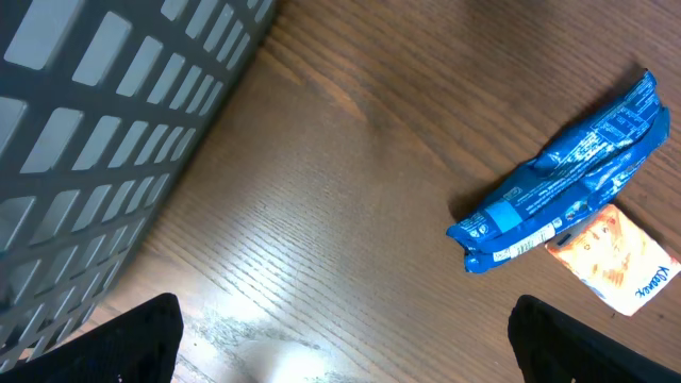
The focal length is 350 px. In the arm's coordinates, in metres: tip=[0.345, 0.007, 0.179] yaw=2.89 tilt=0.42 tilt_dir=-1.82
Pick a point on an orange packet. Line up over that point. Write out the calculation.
Orange packet: at (607, 250)
Spot straight below the gripper: (342, 224)
Gap right in the picture ≈ 0.192 m
Gap up in the picture ≈ -0.014 m
Picture right, in the arm's axes = (cos(yaw), sin(yaw)) = (cos(2.89), sin(2.89)) = (-0.969, 0.249)
Picture up, in the arm's axes = (-sin(yaw), cos(yaw)) = (-0.249, -0.969)
Move = gap right × picture right + gap up × picture up = 0.192 × (-0.969, 0.249) + (-0.014) × (-0.249, -0.969) = (-0.183, 0.061) m
New position = tip + move = (0.345, 0.007) + (-0.183, 0.061) = (0.162, 0.068) m
Length of the move = √((-0.183)² + 0.061²) = 0.193 m
Already lined up (within 0.02 m)? 0.193 ≥ 0.02, so no
